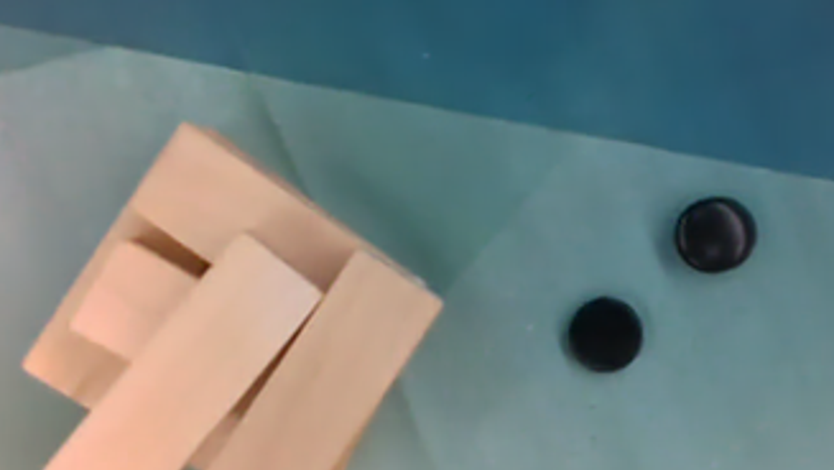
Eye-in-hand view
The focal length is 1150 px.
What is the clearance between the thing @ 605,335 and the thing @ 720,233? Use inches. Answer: 0.8
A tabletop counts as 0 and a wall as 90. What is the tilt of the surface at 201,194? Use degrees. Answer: 10
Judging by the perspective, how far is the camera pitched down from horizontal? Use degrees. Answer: 89
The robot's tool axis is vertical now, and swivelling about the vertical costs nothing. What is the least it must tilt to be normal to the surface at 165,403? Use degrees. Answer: 2
